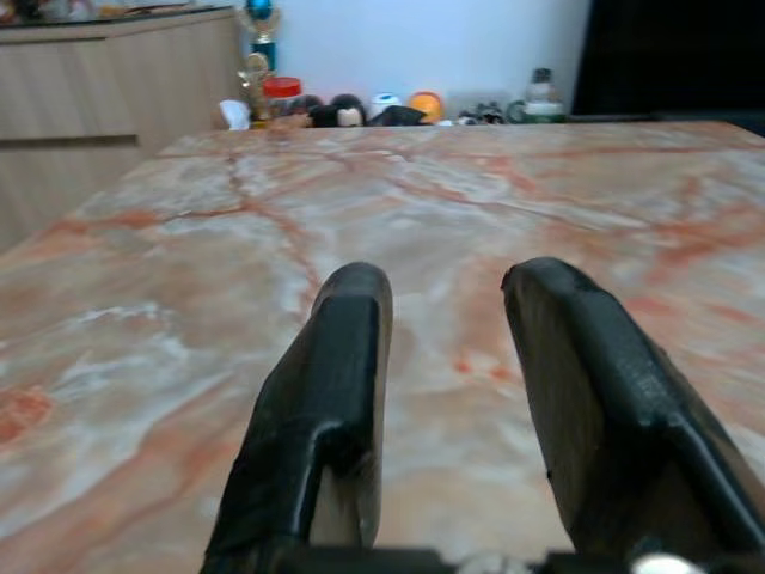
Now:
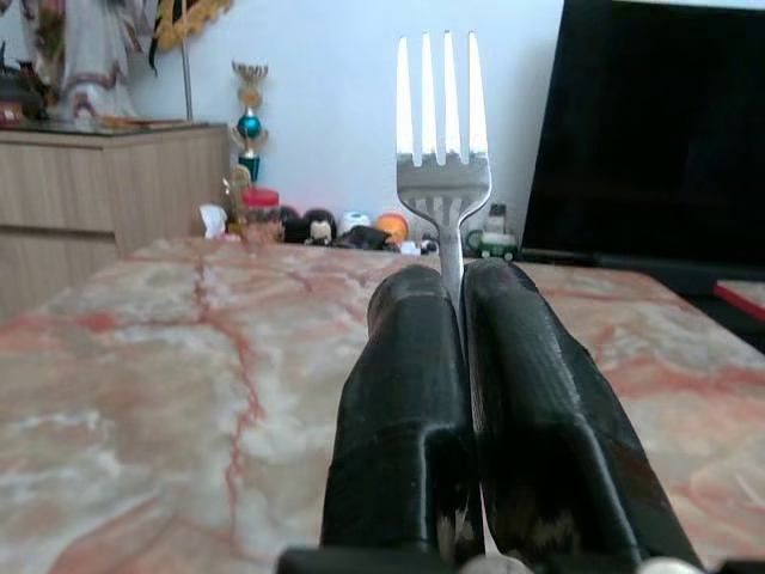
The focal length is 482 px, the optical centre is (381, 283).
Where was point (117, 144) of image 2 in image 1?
[119, 32]
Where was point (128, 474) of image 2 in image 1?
[197, 357]
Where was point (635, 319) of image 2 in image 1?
[723, 168]
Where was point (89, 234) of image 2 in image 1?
[111, 140]
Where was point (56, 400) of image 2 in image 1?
[110, 294]
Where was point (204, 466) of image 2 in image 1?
[275, 345]
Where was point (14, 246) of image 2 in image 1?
[40, 161]
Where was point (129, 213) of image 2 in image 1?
[148, 112]
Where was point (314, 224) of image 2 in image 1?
[342, 112]
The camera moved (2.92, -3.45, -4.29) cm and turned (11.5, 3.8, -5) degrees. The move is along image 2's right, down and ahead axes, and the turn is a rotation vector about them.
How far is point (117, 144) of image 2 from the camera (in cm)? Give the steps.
In image 1: (119, 32)
Lens distortion: small
Corrected for the turn = (119, 32) rotated by (-11.5, -3.8, 5) degrees = (118, 117)
Disparity in y = 117 - 144 = -27 px
Pixels from centre = 117 - 283 = -166 px
Depth = (focal length × move down - pixels from centre × move ahead) / disparity = (482 × (-3.45) - (-166) × (-4.29)) / (-27) = (-1662.9 - 712.14) / (-27) = -2375.04 / (-27) = 88.0 cm
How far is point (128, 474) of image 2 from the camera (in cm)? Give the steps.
In image 1: (197, 357)
Lens distortion: small
Corrected for the turn = (197, 357) rotated by (-11.5, -3.8, 5) degrees = (138, 445)
Disparity in y = 445 - 474 = -29 px
Pixels from centre = 445 - 283 = 162 px
Depth = (focal length × move down - pixels from centre × move ahead) / disparity = (482 × (-3.45) - 162 × (-4.29)) / (-29) = (-1662.9 - (-694.98)) / (-29) = -967.92 / (-29) = 33.4 cm
